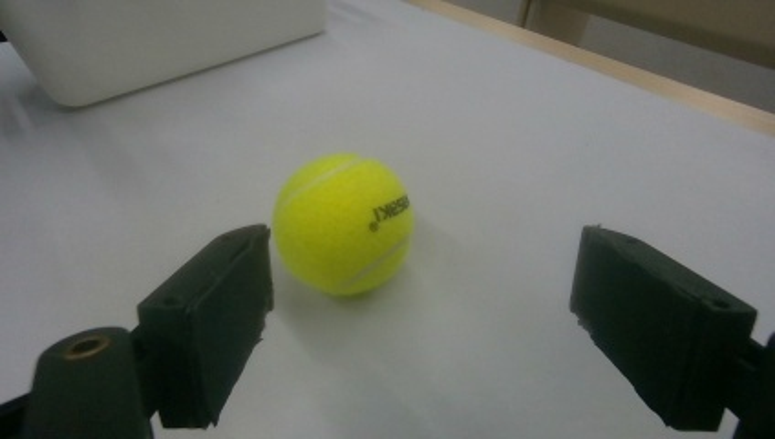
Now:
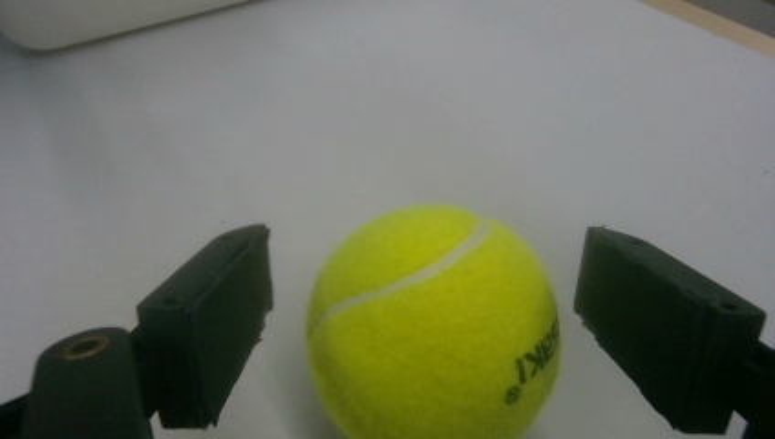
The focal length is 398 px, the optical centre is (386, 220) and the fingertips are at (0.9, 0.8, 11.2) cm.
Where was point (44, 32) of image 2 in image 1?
[77, 92]
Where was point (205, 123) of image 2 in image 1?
[200, 145]
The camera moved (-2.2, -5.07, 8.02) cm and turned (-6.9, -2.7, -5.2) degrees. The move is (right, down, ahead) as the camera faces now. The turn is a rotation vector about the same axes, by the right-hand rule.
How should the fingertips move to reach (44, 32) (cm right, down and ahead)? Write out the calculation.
In image 1: (77, 92)
Lens distortion: small
Corrected for the turn = (77, 92) rotated by (6.9, 2.7, 5.2) degrees = (106, 15)
Disparity in x = 106 − 44 = 62 px
Pixels from centre = 106 − 386 = -280 px
Depth = (focal length × move right − pixels from centre × move ahead) / disparity = (398 × (-2.2) − (-280) × 8.02) / 62 = (-875.6 − (-2245.6)) / 62 = 1370 / 62 = 22.1 cm
Right of the camera ≈ -19.1 cm
Down from the camera ≈ -10.6 cm
Offset = (right, down, depth) − fingertips = (-19.1, -10.6, 22.1) − (0.9, 0.8, 11.2) = (-20.0, -11.4, 10.9) cm
Between the fingers? no
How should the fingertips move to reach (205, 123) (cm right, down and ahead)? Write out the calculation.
In image 1: (200, 145)
Lens distortion: small
Corrected for the turn = (200, 145) rotated by (6.9, 2.7, 5.2) degrees = (226, 80)
Disparity in y = 80 − 123 = -43 px
Pixels from centre = 80 − 220 = -140 px
Depth = (focal length × move down − pixels from centre × move ahead) / disparity = (398 × (-5.07) − (-140) × 8.02) / (-43) = (-2017.86 − (-1122.8)) / (-43) = -895.06 / (-43) = 20.8 cm
Right of the camera = (x − centre x) × depth / focal length = (205 − 386) × 20.8 / 398 = -9.5 cm
Down from the camera = (y − centre y) × depth / focal length = (123 − 220) × 20.8 / 398 = -5.1 cm
Offset = (right, down, depth) − fingertips = (-9.5, -5.1, 20.8) − (0.9, 0.8, 11.2) = (-10.4, -5.9, 9.6) cm
Between the fingers? no
